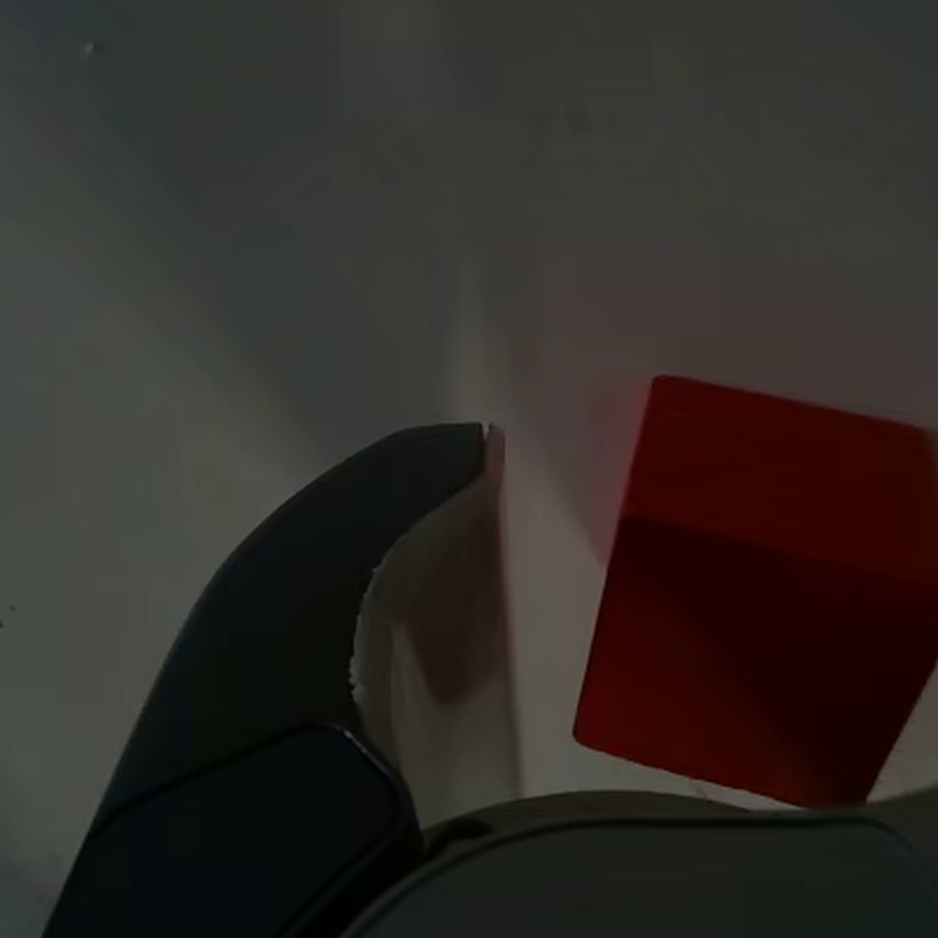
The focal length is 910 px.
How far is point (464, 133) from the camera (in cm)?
12.7
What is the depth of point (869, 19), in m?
0.108
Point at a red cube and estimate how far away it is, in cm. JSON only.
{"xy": [785, 599], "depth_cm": 10.4}
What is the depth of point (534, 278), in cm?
13.6
